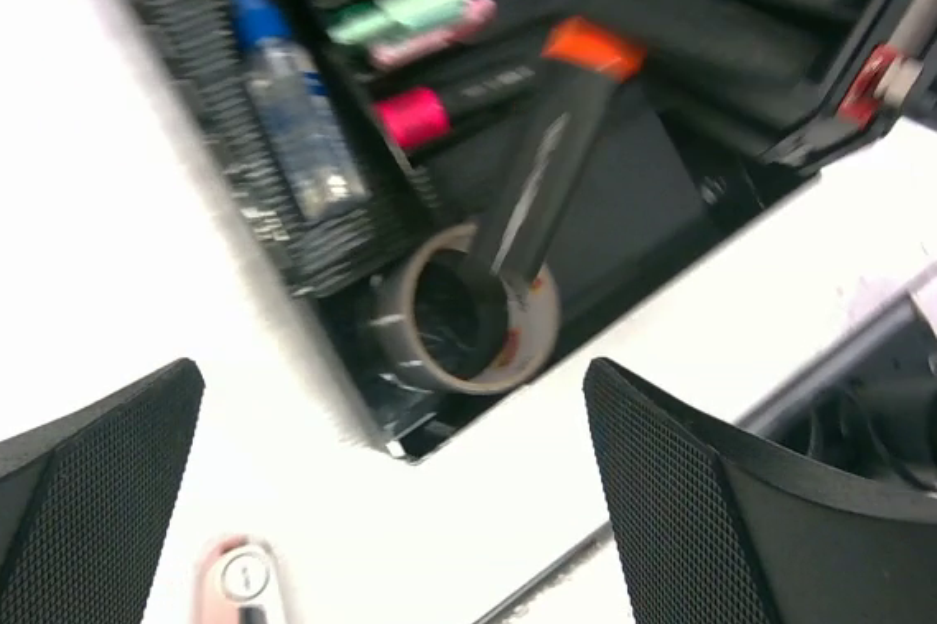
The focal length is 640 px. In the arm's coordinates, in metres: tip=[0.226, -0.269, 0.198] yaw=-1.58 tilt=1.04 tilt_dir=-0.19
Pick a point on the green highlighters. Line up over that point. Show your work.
Green highlighters: at (419, 12)
Spot straight below the gripper: (285, 408)
Gap right in the image ≈ 0.056 m
Gap up in the image ≈ 0.209 m
Image right, in the arm's axes = (cos(yaw), sin(yaw)) = (cos(-1.58), sin(-1.58)) = (-0.009, -1.000)
Image up, in the arm's axes = (-sin(yaw), cos(yaw)) = (1.000, -0.009)
Move = gap right × image right + gap up × image up = 0.056 × (-0.009, -1.000) + 0.209 × (1.000, -0.009) = (0.208, -0.058) m
Goal = tip + move = (0.226, -0.269) + (0.208, -0.058) = (0.434, -0.327) m
Distance to move = √(0.208² + (-0.058)²) = 0.216 m
Lined up before moving (within 0.02 m)? 0.216 ≥ 0.02, so no
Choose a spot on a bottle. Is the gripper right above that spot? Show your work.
Bottle: at (287, 104)
Spot straight below the gripper: (285, 408)
Gap right in the image ≈ -0.009 m
Gap up in the image ≈ 0.146 m
Image right, in the arm's axes = (cos(yaw), sin(yaw)) = (cos(-1.58), sin(-1.58)) = (-0.009, -1.000)
Image up, in the arm's axes = (-sin(yaw), cos(yaw)) = (1.000, -0.009)
Move = gap right × image right + gap up × image up = -0.009 × (-0.009, -1.000) + 0.146 × (1.000, -0.009) = (0.146, 0.008) m
Goal = tip + move = (0.226, -0.269) + (0.146, 0.008) = (0.372, -0.261) m
Distance to move = √(0.146² + 0.008²) = 0.146 m
Lined up (within 0.02 m)? 0.146 ≥ 0.02, so no
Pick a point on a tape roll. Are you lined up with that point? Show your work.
Tape roll: at (443, 377)
Spot straight below the gripper: (285, 408)
Gap right in the image ≈ 0.068 m
Gap up in the image ≈ 0.015 m
Image right, in the arm's axes = (cos(yaw), sin(yaw)) = (cos(-1.58), sin(-1.58)) = (-0.009, -1.000)
Image up, in the arm's axes = (-sin(yaw), cos(yaw)) = (1.000, -0.009)
Move = gap right × image right + gap up × image up = 0.068 × (-0.009, -1.000) + 0.015 × (1.000, -0.009) = (0.014, -0.068) m
Goal = tip + move = (0.226, -0.269) + (0.014, -0.068) = (0.240, -0.337) m
Distance to move = √(0.014² + (-0.068)²) = 0.069 m
Lined up (within 0.02 m)? 0.069 ≥ 0.02, so no
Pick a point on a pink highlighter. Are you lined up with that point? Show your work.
Pink highlighter: at (414, 116)
Spot straight below the gripper: (285, 408)
Gap right in the image ≈ 0.058 m
Gap up in the image ≈ 0.155 m
Image right, in the arm's axes = (cos(yaw), sin(yaw)) = (cos(-1.58), sin(-1.58)) = (-0.009, -1.000)
Image up, in the arm's axes = (-sin(yaw), cos(yaw)) = (1.000, -0.009)
Move = gap right × image right + gap up × image up = 0.058 × (-0.009, -1.000) + 0.155 × (1.000, -0.009) = (0.154, -0.059) m
Goal = tip + move = (0.226, -0.269) + (0.154, -0.059) = (0.380, -0.328) m
Distance to move = √(0.154² + (-0.059)²) = 0.165 m
Lined up (within 0.02 m)? 0.165 ≥ 0.02, so no
